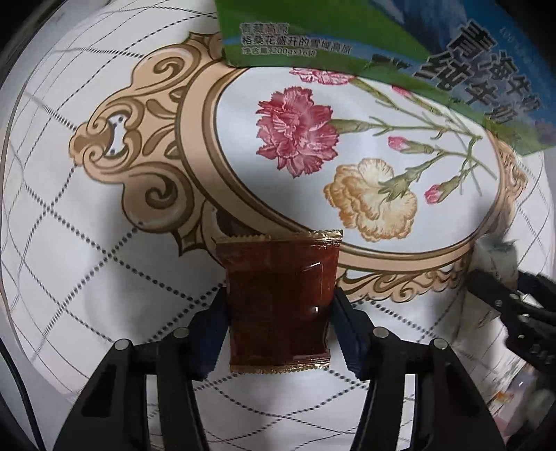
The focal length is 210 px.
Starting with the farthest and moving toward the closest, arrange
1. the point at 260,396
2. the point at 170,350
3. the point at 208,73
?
the point at 260,396, the point at 208,73, the point at 170,350

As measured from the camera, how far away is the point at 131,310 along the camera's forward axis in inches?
4.52

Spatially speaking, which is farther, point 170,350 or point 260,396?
point 260,396

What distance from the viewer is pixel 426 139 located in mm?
108

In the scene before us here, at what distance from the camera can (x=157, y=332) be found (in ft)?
0.38

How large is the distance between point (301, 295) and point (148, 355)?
0.252 ft

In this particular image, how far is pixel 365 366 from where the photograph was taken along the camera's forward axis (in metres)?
0.06

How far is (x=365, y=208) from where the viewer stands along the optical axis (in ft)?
0.36

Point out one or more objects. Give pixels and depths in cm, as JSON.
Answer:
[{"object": "glossy dark-red foil sachet", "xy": [280, 302], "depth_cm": 10.3}]

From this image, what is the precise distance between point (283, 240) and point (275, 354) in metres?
0.07

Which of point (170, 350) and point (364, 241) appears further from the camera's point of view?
point (364, 241)

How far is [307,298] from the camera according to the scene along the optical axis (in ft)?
0.34

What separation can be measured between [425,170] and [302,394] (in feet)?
0.59

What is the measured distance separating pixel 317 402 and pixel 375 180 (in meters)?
0.17

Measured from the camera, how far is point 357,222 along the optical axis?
11.1 centimetres

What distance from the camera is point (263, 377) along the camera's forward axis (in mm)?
123

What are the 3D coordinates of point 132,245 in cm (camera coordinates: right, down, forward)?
(-8.7, 0.6, 10.7)

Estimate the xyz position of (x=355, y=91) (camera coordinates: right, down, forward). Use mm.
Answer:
(48, -89, 103)
